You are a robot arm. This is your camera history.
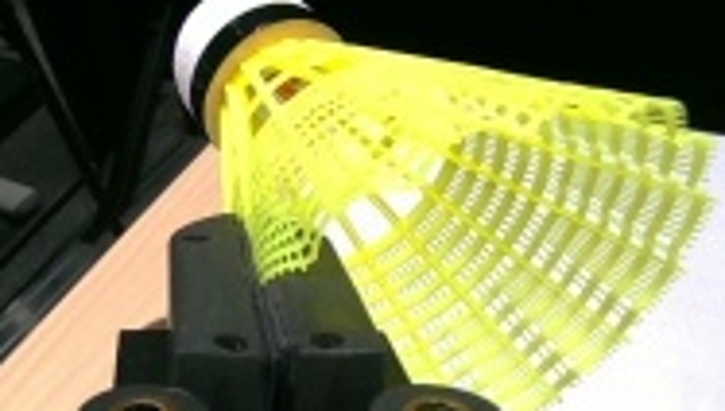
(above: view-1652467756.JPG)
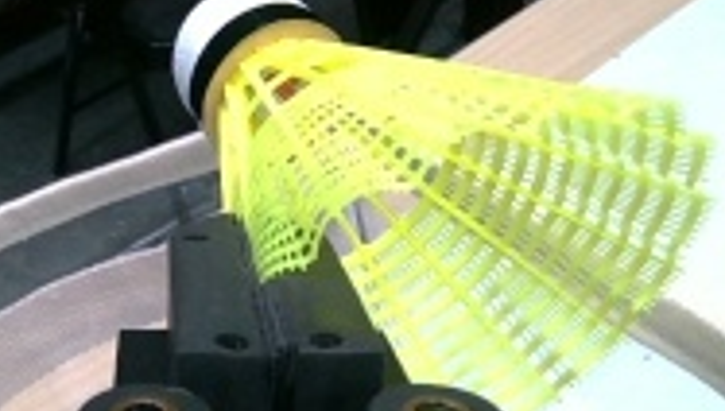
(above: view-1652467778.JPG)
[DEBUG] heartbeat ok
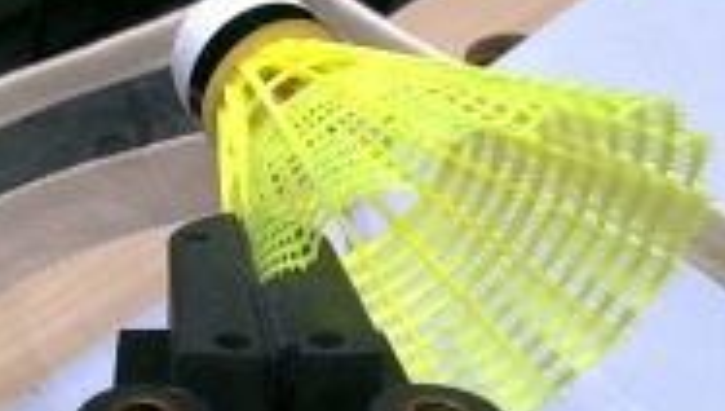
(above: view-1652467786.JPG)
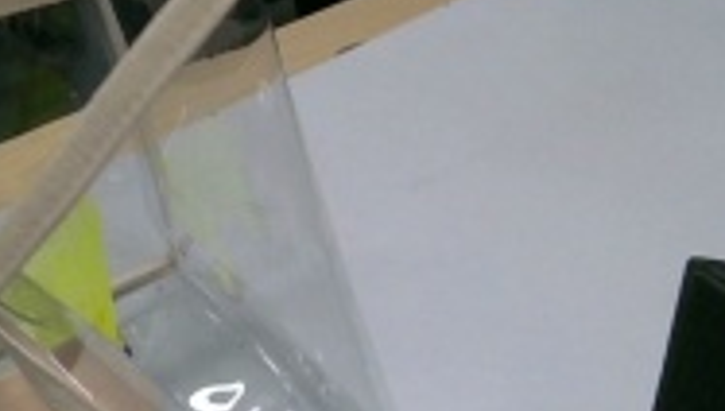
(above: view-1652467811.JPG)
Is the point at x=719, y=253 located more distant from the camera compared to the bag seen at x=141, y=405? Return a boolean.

True

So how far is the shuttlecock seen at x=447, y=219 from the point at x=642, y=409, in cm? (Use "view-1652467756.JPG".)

29.7 centimeters.

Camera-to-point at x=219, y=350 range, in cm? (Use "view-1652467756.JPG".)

8.2 centimeters.

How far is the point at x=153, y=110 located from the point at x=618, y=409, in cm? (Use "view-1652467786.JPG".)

22.6 centimeters.

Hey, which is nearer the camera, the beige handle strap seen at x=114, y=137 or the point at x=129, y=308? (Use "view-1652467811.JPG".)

The beige handle strap seen at x=114, y=137.

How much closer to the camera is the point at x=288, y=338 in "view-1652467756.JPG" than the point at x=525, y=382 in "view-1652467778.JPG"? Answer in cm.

3.1 centimeters.

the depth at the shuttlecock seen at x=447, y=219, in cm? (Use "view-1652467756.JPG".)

12.7 centimeters.

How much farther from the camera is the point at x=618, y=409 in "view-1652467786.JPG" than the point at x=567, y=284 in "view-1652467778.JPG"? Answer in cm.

22.7 centimeters.

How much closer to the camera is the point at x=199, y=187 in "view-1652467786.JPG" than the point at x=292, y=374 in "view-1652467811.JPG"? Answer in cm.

12.5 centimeters.

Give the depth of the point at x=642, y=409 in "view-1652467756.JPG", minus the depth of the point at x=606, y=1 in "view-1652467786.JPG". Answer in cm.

-15.0 centimeters.

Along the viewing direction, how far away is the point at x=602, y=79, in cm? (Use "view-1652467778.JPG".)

54.6 centimeters.

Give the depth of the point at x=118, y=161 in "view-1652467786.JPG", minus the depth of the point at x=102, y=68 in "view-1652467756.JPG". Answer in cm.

-127.2 centimeters.

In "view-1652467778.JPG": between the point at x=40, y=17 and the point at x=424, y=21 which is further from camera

The point at x=40, y=17.

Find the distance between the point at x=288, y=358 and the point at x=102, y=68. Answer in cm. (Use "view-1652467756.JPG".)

149.1 centimeters.

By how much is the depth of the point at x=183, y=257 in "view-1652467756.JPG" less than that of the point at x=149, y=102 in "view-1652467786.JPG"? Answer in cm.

9.3 centimeters.

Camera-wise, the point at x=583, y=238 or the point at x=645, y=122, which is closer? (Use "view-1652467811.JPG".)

The point at x=583, y=238.

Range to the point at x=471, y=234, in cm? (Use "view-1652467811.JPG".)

41.9 centimeters.

